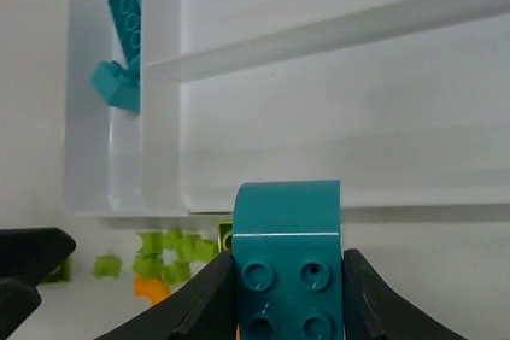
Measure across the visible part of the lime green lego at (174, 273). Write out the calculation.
Real size ≈ 2.2 cm
Endpoints: (161, 275), (190, 271)
Apparent size = sqrt((190 - 161)^2 + (275 - 271)^2) = 29 px
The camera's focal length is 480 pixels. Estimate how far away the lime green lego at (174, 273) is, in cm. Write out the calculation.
Depth = focal length * real size / apparent size = 480 * 2.2 / 29 = 36.4 cm
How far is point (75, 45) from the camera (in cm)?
36.8
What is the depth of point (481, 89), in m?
0.243
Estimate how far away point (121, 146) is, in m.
0.388
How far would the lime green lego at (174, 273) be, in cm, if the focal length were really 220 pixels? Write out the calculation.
Depth = focal length * real size / apparent size = 220 * 2.2 / 29 = 16.7 cm
